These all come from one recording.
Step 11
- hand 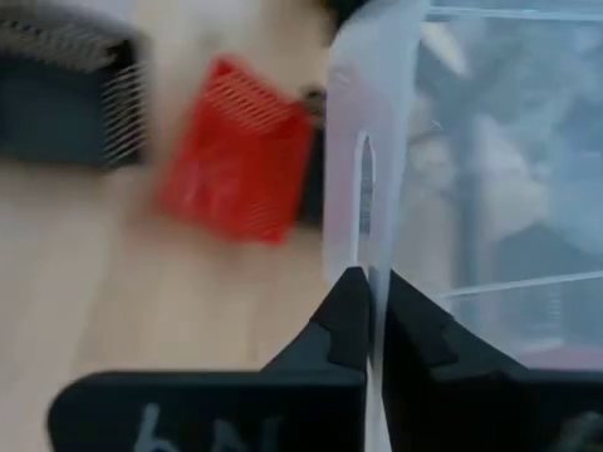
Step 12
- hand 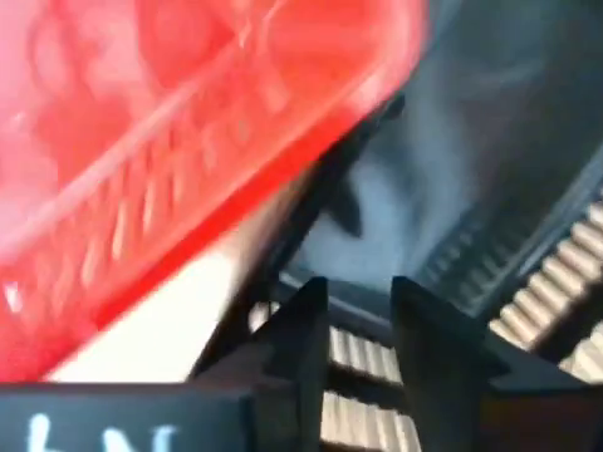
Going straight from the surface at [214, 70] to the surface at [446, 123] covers 2.7 inches.
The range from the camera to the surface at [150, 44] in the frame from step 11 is 15.5 inches.
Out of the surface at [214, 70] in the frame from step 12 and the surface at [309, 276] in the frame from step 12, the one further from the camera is the surface at [309, 276] in the frame from step 12.
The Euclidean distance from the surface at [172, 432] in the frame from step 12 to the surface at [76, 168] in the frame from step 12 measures 3.7 inches.
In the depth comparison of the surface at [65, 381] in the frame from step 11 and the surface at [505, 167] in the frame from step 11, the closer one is the surface at [505, 167] in the frame from step 11.
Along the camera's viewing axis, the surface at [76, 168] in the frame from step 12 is 4.3 inches out.
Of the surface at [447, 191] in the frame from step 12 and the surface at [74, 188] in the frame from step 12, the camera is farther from the surface at [447, 191] in the frame from step 12.
